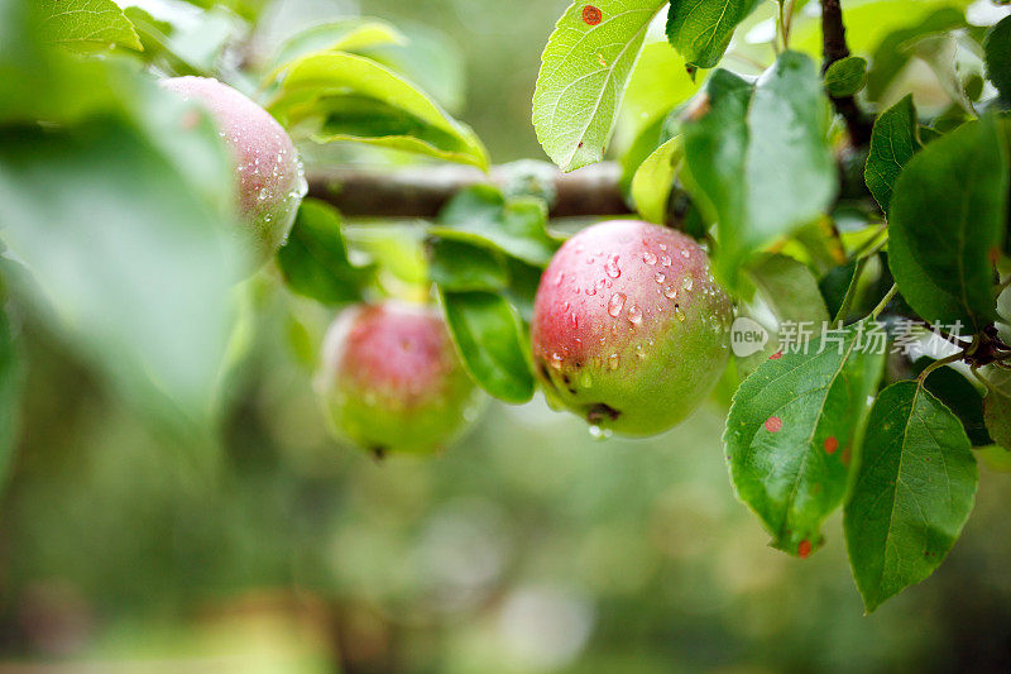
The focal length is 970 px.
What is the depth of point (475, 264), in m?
0.385
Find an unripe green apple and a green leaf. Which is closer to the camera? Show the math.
Unripe green apple: at (631, 326), depth: about 32.3 cm
Green leaf: at (760, 158), depth: about 24.0 cm
Compare the depths: 24.0 < 32.3
Closer to the camera: green leaf
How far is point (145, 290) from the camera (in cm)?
19.3
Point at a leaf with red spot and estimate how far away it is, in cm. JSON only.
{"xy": [800, 435], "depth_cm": 28.2}
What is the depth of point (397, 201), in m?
0.431
